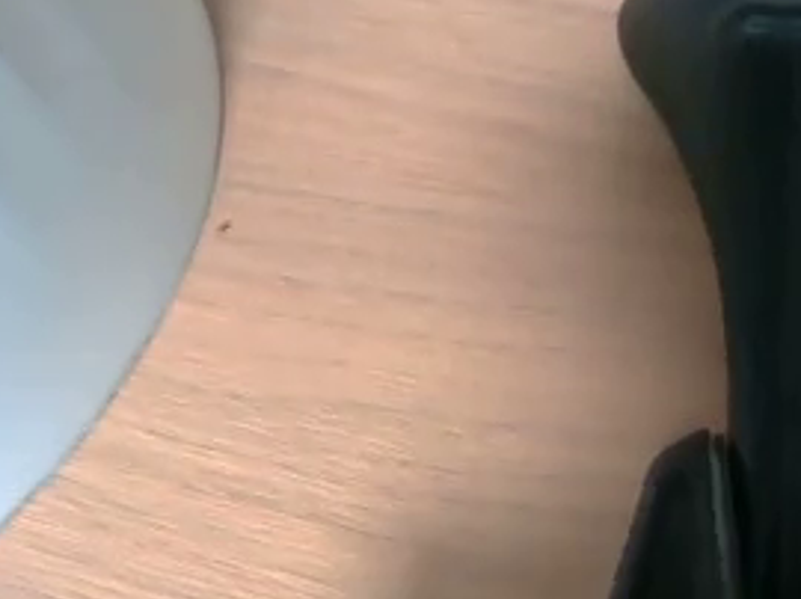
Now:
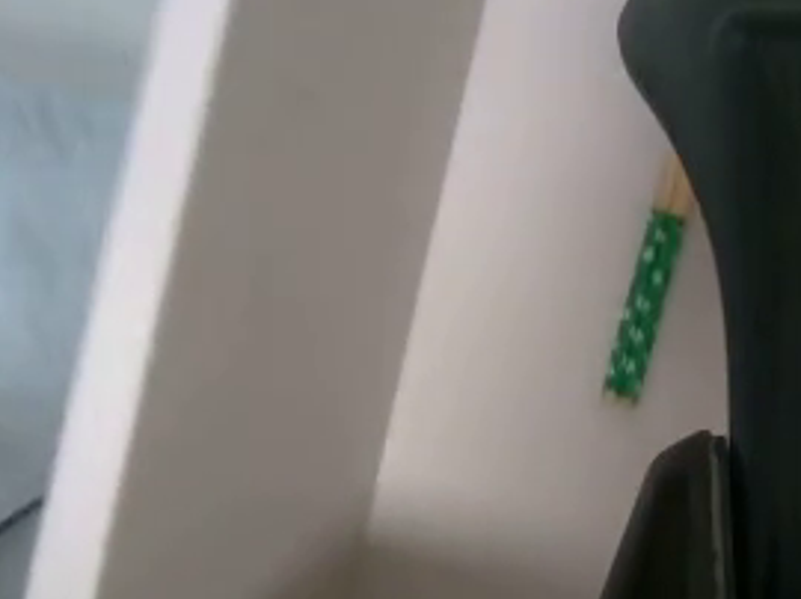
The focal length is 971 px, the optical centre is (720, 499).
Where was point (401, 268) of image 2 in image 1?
out of view
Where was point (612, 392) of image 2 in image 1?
out of view
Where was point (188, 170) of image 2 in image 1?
out of view
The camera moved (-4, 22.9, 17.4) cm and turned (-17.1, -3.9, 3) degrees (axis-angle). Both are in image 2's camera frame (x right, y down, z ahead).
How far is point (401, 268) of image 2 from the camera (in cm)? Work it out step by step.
Same point in image 1: out of view, so can't triangulate
Estimated depth ≈ 35.7 cm
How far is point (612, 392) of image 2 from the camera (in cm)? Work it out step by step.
Same point in image 1: out of view, so can't triangulate
Estimated depth ≈ 36.9 cm
